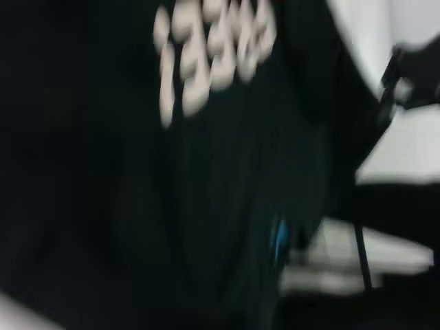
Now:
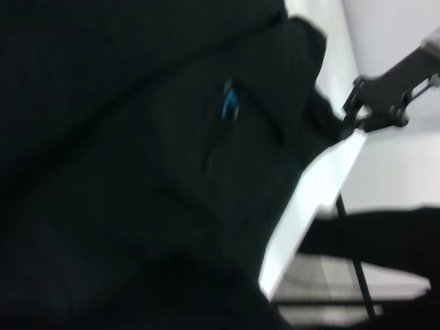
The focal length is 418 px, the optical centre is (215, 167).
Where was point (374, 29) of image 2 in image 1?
out of view
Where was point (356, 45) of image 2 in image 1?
out of view
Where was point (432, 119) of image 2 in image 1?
out of view
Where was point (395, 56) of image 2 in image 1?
out of view
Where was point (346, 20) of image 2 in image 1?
out of view
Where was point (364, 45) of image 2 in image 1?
out of view
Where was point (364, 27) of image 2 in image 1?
out of view
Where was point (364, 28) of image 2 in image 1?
out of view
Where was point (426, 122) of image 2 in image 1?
out of view
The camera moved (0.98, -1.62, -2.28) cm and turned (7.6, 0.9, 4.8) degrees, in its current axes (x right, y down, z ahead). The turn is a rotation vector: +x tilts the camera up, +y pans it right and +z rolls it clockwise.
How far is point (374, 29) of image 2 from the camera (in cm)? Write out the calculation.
In image 1: out of view, so can't triangulate
Depth by eye ≈ 81.6 cm
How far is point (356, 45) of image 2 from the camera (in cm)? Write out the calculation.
In image 1: out of view, so can't triangulate
Depth by eye ≈ 84.0 cm
